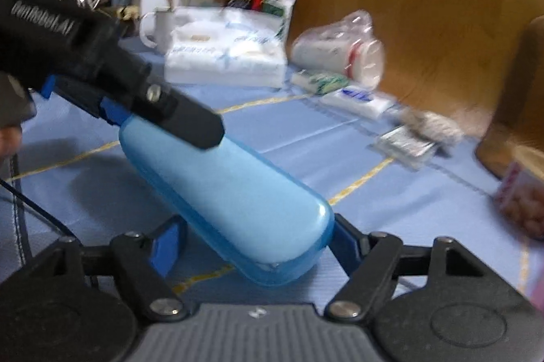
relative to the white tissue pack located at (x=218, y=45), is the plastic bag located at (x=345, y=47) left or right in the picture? right
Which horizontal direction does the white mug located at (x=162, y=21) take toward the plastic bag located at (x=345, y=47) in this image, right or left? right
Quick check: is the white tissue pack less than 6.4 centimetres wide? no
